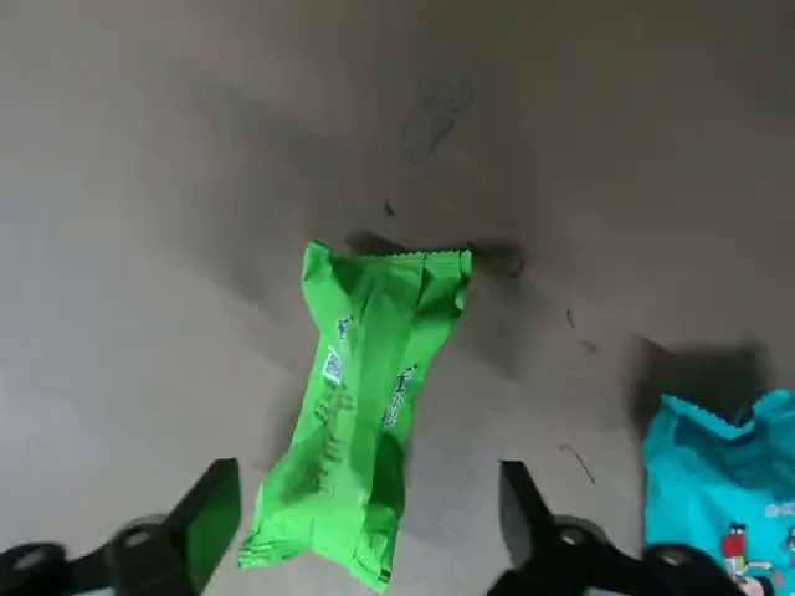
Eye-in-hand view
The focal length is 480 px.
How far from the tips of my gripper is the green chips bag at <385, 311> in metres?
=> 0.051 metres
How far from the tips of my gripper is the teal bag at <718, 477> in metres?
=> 0.115 metres
